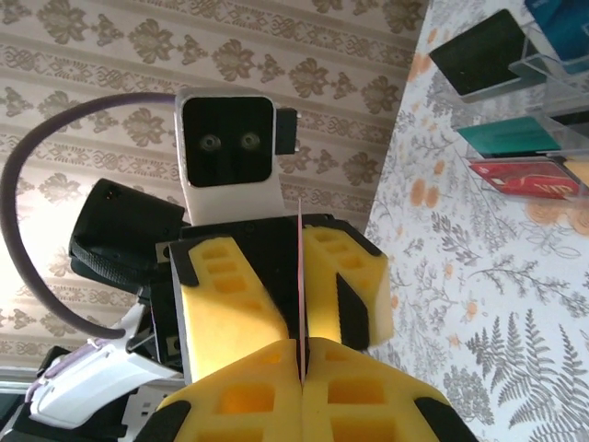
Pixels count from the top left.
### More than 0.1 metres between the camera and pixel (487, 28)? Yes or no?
yes

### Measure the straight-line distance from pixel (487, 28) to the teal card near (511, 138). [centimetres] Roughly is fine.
8 centimetres

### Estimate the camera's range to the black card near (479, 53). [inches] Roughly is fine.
10 inches

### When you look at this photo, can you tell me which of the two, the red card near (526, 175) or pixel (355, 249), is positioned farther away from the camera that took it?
the red card near (526, 175)

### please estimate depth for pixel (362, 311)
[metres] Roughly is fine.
0.11 metres

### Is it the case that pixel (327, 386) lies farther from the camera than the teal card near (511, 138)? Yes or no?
no

